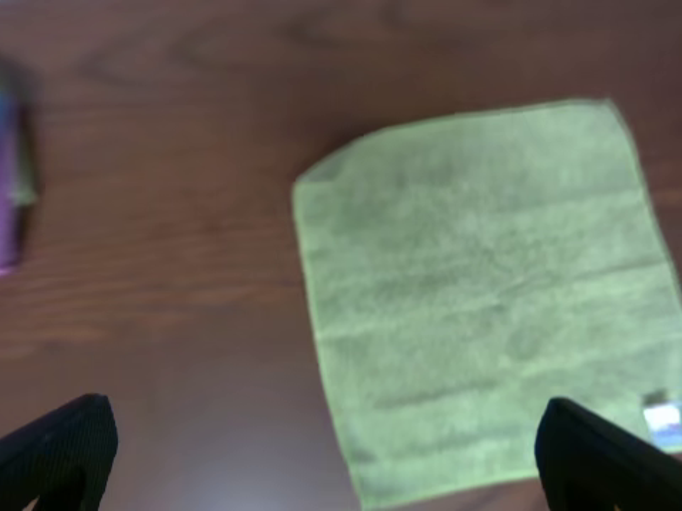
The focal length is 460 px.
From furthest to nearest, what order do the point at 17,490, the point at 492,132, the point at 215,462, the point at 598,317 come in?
the point at 492,132
the point at 598,317
the point at 215,462
the point at 17,490

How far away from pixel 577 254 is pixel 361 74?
9.82 inches

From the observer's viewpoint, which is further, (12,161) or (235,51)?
(235,51)

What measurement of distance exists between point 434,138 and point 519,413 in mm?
242

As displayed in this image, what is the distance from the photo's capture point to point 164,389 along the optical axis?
1.196 feet

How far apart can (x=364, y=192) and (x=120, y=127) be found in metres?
0.230

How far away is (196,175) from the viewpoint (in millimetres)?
404

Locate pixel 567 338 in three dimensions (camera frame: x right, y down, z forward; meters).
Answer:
(0.184, 0.068, 0.382)

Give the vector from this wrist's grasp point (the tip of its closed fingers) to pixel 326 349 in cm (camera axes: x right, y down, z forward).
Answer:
(-0.8, 4.3, 27.9)

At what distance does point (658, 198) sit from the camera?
41.3cm

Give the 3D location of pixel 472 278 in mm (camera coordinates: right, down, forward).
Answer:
(109, 20, 390)

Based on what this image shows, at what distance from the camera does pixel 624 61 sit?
17.38 inches

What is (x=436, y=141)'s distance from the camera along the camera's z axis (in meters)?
0.417

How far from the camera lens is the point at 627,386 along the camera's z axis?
0.376 meters

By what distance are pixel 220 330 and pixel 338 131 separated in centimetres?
20.3

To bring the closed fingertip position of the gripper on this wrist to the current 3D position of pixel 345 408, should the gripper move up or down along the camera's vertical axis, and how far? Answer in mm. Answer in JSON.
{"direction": "down", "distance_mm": 87}

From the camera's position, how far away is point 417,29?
44.3 centimetres

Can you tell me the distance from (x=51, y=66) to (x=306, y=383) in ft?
1.242

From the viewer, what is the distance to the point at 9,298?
0.375m

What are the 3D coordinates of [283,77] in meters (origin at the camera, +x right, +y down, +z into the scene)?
(-0.054, -0.166, 0.427)

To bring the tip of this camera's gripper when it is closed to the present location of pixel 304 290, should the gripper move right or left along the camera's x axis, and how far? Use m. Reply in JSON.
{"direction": "left", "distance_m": 0.026}

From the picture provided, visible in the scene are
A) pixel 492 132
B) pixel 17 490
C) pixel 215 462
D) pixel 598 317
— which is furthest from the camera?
pixel 492 132

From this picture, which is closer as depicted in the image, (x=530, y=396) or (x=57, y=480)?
(x=57, y=480)

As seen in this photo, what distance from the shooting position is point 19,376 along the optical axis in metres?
0.362

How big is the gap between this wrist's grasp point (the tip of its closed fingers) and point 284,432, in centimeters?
28.9

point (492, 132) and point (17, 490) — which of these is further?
point (492, 132)

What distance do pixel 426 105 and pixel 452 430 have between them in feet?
0.923
